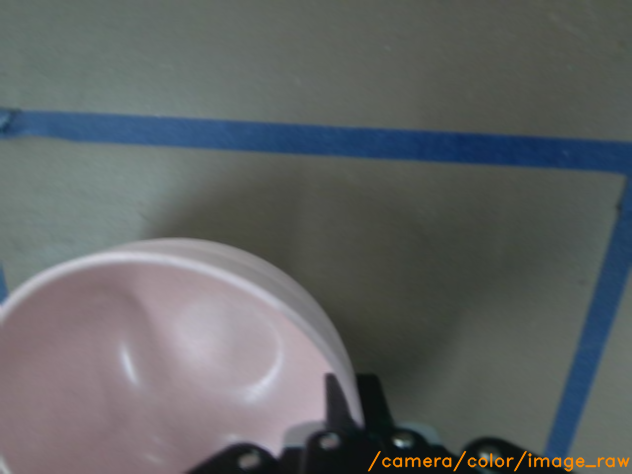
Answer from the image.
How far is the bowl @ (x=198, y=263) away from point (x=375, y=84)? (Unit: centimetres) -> I get 7.8 cm.
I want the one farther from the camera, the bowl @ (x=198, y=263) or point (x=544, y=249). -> point (x=544, y=249)
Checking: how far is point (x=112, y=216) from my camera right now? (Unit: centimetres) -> Somewhere near 16.9 cm.
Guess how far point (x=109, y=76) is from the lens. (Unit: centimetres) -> Looks like 15.0 cm.
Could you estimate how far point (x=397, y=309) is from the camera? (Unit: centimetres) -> Approximately 17.3 cm.
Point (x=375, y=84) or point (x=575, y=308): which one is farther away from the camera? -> I think point (x=575, y=308).
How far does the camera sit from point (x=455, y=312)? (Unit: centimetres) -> It's 17.2 cm away.
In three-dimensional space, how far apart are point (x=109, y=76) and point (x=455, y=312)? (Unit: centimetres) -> My estimate is 14.6 cm.
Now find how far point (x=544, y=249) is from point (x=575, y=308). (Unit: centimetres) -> That's roughly 2.7 cm.
